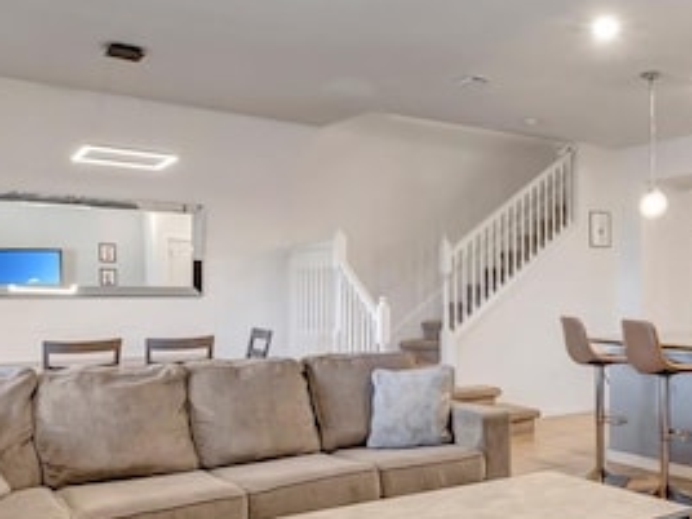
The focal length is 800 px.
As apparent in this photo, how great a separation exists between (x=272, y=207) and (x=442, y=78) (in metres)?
2.40

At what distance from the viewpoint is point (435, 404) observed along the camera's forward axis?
4222 millimetres

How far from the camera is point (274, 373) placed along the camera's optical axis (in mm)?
4207

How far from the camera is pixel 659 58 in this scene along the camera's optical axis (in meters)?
4.82

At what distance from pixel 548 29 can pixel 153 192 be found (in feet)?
12.4

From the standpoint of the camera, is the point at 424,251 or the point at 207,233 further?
the point at 424,251

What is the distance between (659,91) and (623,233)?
2741 millimetres

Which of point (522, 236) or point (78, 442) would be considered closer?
point (78, 442)

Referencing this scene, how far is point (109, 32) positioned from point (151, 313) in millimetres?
2551

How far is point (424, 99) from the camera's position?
6.31m

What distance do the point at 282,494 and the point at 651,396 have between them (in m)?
2.98

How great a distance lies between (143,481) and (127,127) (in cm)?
385

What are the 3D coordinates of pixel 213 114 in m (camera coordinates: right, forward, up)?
(-1.07, 7.19, 1.24)

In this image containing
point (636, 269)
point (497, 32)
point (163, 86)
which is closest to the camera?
point (497, 32)

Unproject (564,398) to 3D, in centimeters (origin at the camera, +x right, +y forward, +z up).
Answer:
(217, 772, -139)

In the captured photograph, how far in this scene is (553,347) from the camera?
7.69 meters

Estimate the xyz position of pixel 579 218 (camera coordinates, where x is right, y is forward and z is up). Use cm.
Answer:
(240, 791, 42)

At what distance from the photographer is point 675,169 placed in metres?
7.40

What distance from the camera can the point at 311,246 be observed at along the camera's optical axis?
719 cm

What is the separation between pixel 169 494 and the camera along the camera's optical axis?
11.2 ft

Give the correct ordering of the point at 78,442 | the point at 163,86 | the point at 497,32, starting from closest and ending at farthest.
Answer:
1. the point at 78,442
2. the point at 497,32
3. the point at 163,86

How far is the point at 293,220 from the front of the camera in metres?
7.64

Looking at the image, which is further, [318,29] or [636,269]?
[636,269]
